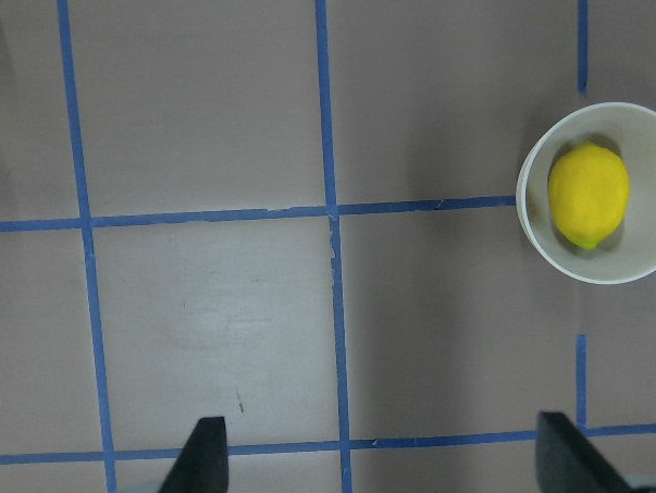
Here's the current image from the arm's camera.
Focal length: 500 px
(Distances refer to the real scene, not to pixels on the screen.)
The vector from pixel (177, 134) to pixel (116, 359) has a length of 231 millimeters.
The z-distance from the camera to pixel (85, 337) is 507 millimeters.
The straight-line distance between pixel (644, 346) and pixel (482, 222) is 207 millimeters.
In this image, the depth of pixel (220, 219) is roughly 491 millimeters.
